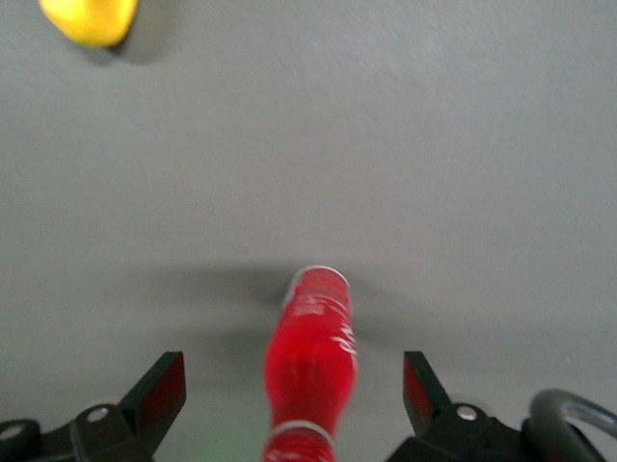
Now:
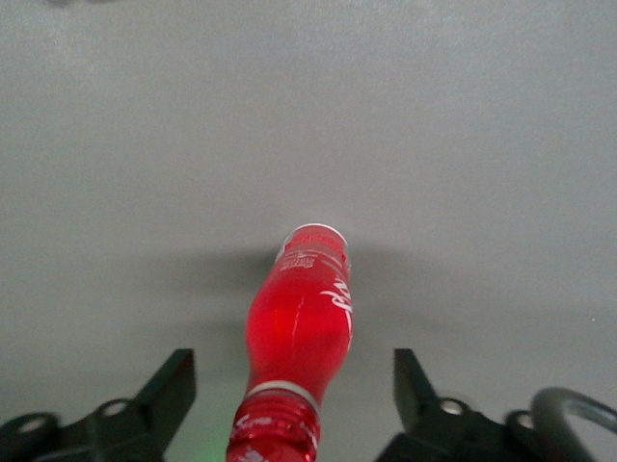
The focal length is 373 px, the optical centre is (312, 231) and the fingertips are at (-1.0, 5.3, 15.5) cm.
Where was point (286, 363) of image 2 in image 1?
[304, 403]
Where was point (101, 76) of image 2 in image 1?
[132, 125]
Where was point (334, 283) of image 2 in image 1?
[341, 328]
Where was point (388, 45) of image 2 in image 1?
[392, 114]
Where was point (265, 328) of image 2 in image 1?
[284, 372]
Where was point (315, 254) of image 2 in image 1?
[324, 300]
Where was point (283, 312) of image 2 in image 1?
[300, 357]
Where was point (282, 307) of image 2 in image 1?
[299, 352]
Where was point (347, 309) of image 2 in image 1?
[353, 353]
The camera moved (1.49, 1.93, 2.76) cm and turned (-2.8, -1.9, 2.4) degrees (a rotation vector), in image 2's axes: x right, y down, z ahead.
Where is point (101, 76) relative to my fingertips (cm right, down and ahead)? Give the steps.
In image 1: (132, 125)
Lens distortion: small
Corrected for the turn = (132, 125) rotated by (2.8, 1.9, -2.4) degrees = (140, 114)
Disparity in x = 140 − 101 = 39 px
Pixels from centre = 140 − 312 = -172 px
Depth = (focal length × move right − pixels from centre × move ahead) ÷ disparity = (373 × 1.49 − (-172) × 2.76) ÷ 39 = (555.77 − (-474.72)) ÷ 39 = 1030.49 ÷ 39 = 26.4 cm
Right of the camera ≈ -15.1 cm
Down from the camera ≈ -11.2 cm
From the fingertips = (right, down, depth) − fingertips = (-15.1, -11.2, 26.4) − (-1.0, 5.3, 15.5) = (-14.1, -16.5, 10.9) cm
Between the fingers? no
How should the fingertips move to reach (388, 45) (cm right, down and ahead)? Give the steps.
In image 1: (392, 114)
Lens distortion: small
Corrected for the turn = (392, 114) rotated by (2.8, 1.9, -2.4) degrees = (401, 89)
Disparity in y = 89 − 45 = 44 px
Pixels from centre = 89 − 231 = -142 px
Depth = (focal length × move down − pixels from centre × move ahead) ÷ disparity = (373 × 1.93 − (-142) × 2.76) ÷ 44 = (719.89 − (-391.92)) ÷ 44 = 1111.81 ÷ 44 = 25.3 cm
Right of the camera = (x − centre x) × depth ÷ focal length = (388 − 312) × 25.3 ÷ 373 = 5.2 cm
Down from the camera = (y − centre y) × depth ÷ focal length = (45 − 231) × 25.3 ÷ 373 = -12.6 cm
From the fingertips = (right, down, depth) − fingertips = (5.2, -12.6, 25.3) − (-1.0, 5.3, 15.5) = (6.2, -17.9, 9.8) cm
Between the fingers? no
